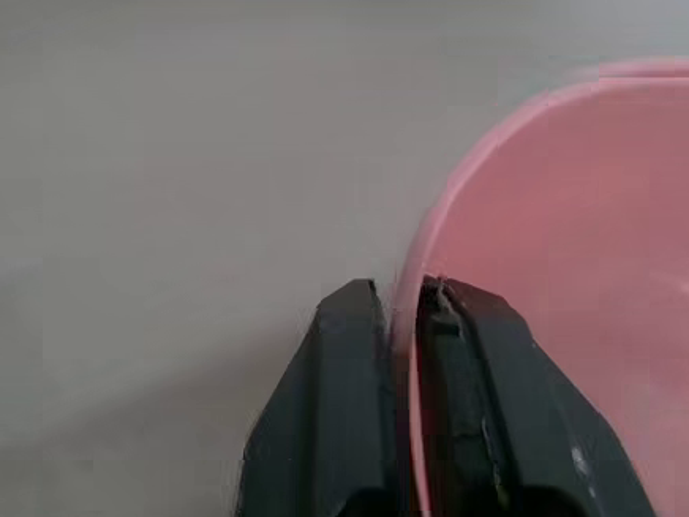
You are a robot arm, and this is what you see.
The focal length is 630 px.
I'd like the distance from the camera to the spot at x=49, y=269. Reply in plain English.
The z-distance from the camera to the spot at x=49, y=269 is 14.5 centimeters.
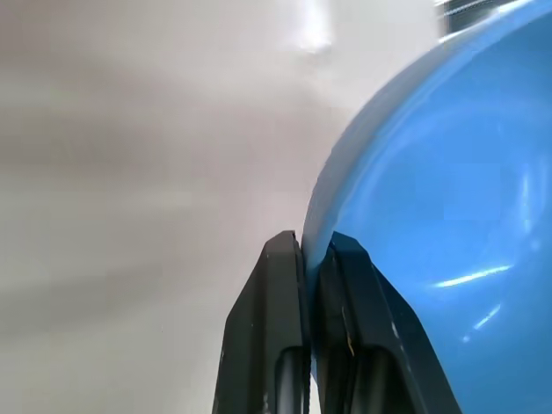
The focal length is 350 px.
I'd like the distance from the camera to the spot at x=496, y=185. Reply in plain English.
The z-distance from the camera to the spot at x=496, y=185 is 12.3 centimeters.
